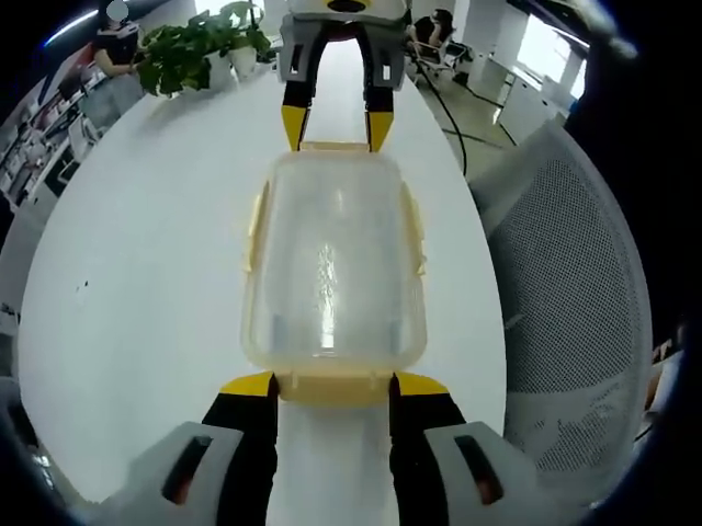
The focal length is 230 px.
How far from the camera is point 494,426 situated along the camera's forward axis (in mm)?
159

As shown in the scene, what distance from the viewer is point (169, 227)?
9.51 inches

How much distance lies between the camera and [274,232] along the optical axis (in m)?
0.205

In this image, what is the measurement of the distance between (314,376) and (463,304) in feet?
0.579

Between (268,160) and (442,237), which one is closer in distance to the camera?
(442,237)

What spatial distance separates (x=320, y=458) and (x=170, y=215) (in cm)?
33.9

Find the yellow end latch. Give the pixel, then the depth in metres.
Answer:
(335, 388), 0.110 metres

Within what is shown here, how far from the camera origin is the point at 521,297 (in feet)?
0.740

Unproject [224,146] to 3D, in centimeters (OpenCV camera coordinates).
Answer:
(-20.0, -19.8, 31.1)

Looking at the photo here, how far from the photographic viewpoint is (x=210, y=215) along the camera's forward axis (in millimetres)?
250

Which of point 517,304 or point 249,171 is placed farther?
point 249,171

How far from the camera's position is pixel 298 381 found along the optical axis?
10.8 cm

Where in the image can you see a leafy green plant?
(197,49)

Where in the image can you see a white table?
(143, 284)

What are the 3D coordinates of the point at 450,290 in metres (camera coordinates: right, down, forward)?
(0.109, 0.026, 0.223)

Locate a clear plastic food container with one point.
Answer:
[335, 263]

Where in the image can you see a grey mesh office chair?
(570, 295)

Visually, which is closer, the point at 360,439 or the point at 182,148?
the point at 360,439

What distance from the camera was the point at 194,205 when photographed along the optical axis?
257 mm

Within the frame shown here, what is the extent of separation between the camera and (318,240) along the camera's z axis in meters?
0.207

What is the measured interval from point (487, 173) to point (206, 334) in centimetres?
40.8

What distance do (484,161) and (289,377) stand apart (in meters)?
2.021
